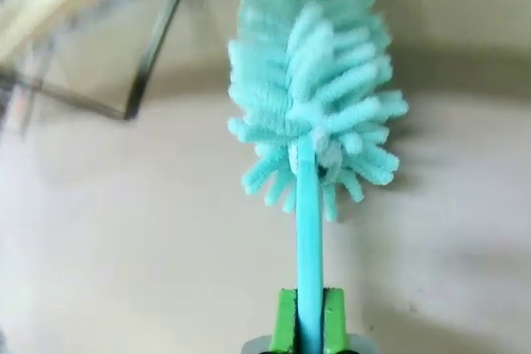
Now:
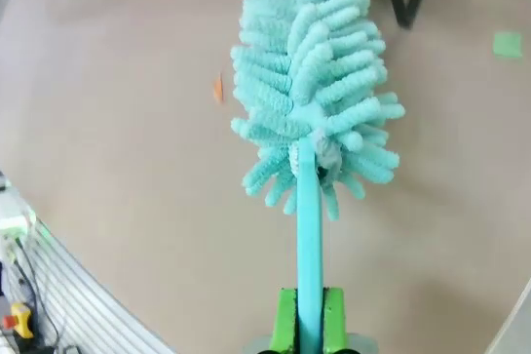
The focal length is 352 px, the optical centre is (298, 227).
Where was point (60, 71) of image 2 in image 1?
[66, 253]
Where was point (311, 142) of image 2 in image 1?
moved
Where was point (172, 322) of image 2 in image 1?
out of view
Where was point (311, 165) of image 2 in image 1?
moved
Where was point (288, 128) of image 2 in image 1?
moved
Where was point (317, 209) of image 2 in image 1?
moved
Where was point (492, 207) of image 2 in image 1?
out of view
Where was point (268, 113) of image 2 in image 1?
moved
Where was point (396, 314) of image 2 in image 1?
out of view
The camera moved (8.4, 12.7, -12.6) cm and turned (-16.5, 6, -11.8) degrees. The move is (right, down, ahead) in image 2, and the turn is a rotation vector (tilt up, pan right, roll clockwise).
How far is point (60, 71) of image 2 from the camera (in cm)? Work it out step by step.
In image 1: (66, 253)
Lens distortion: too large to triangulate
Estimated depth ≈ 43.9 cm
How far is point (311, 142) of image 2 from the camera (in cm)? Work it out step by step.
In image 1: it moved, so can't triangulate
Estimated depth ≈ 14.5 cm
